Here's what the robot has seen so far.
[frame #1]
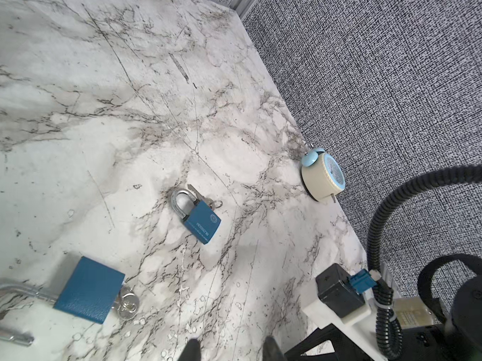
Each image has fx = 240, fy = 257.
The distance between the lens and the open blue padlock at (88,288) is 174 millimeters.
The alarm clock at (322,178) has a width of 80 millimeters.
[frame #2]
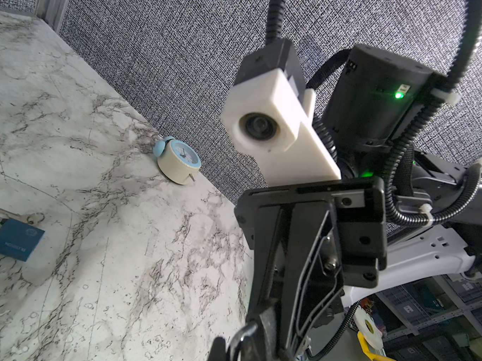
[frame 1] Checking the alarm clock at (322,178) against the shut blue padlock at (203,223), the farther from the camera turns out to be the alarm clock.
